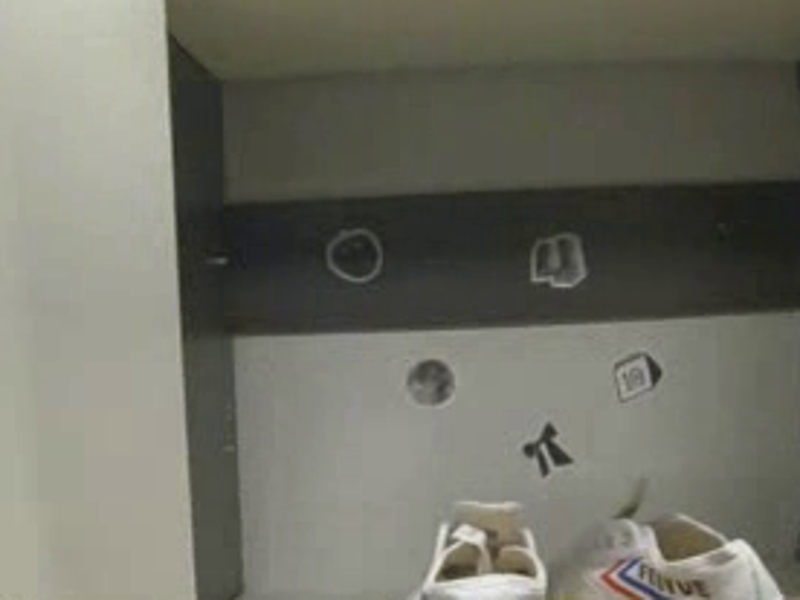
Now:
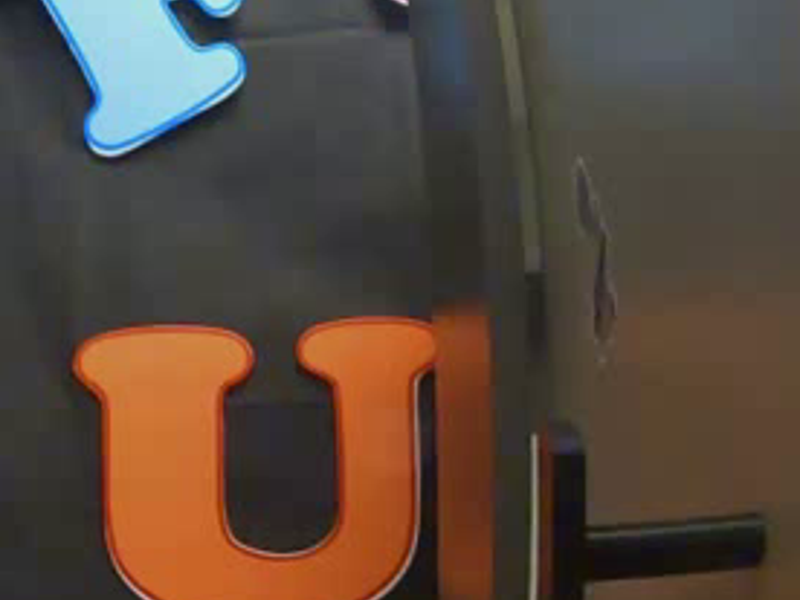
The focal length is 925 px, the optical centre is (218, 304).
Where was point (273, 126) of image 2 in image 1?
hidden
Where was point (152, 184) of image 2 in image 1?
hidden
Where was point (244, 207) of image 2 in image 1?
hidden
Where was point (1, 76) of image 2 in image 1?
out of view
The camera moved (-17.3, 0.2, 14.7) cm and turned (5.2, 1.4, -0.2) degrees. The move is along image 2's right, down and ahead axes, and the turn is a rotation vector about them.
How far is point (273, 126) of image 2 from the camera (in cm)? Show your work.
Same point in image 1: hidden, so can't triangulate
Depth by eye ≈ 86.6 cm
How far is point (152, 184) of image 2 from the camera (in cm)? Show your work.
Same point in image 1: hidden, so can't triangulate
Depth by eye ≈ 87.3 cm
